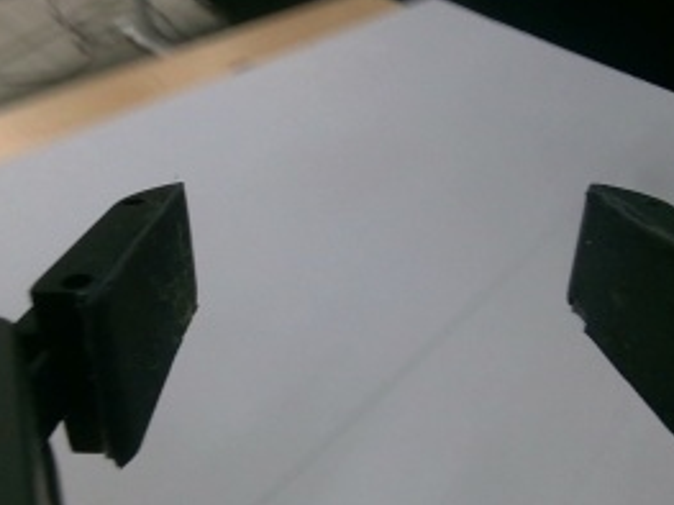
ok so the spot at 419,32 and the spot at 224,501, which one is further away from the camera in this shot the spot at 419,32
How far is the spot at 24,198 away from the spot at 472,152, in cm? 31.4 cm
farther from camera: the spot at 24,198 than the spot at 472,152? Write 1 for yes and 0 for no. 0
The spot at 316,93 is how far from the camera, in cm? 47.7 cm
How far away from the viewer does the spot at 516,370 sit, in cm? 28.0 cm
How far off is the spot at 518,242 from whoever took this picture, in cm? 35.4 cm
